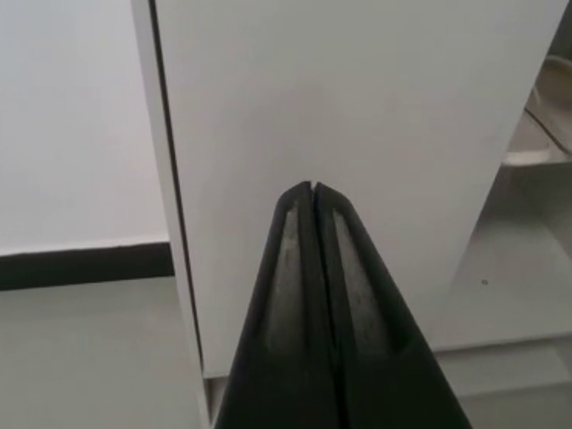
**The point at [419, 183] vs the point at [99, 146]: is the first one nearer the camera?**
Yes.

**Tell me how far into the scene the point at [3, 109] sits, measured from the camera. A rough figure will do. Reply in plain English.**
The depth is 24 inches.

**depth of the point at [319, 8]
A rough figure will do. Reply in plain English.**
It's roughly 11 inches from the lens.

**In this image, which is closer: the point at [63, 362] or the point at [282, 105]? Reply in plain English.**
The point at [282, 105] sits closer.

